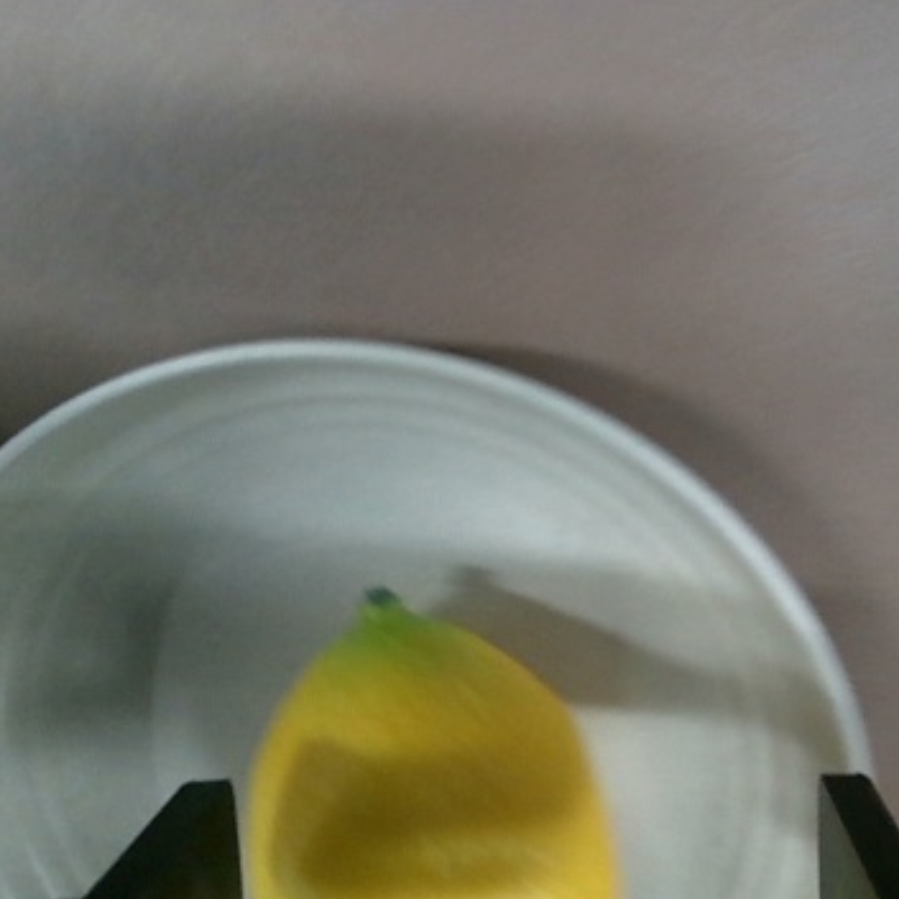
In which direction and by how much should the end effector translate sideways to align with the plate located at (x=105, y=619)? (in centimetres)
Left by 8.7 centimeters.
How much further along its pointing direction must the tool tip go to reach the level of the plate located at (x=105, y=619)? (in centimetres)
3.6 centimeters.
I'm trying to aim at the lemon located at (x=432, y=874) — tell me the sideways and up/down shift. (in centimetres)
Left by 1.4 centimeters and down by 0.6 centimeters.
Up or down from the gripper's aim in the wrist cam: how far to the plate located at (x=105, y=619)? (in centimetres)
Up by 1.8 centimeters.
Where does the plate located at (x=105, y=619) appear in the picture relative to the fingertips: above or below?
Above.
